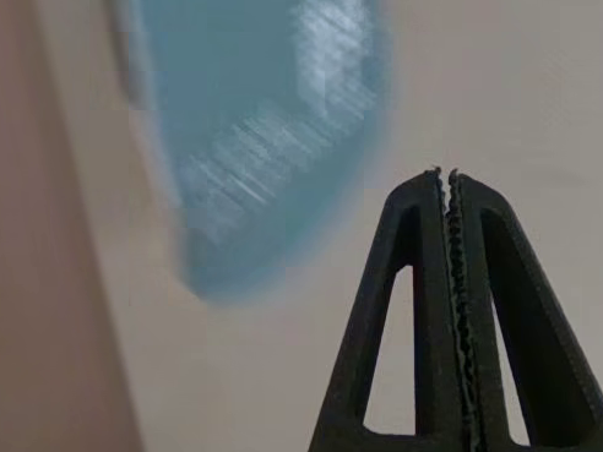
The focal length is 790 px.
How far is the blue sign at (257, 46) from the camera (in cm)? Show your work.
Physical size: about 8.1 cm
Endpoints: (121, 48), (384, 45)
Size in the image = sqrt((384 - 121)^2 + (48 - 45)^2) = 263 px
Depth = focal length * physical size / size in the image = 790 * 8.1 / 263 = 24.3 cm
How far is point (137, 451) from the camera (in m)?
0.53
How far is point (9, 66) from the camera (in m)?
0.35
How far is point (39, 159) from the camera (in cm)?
38.0
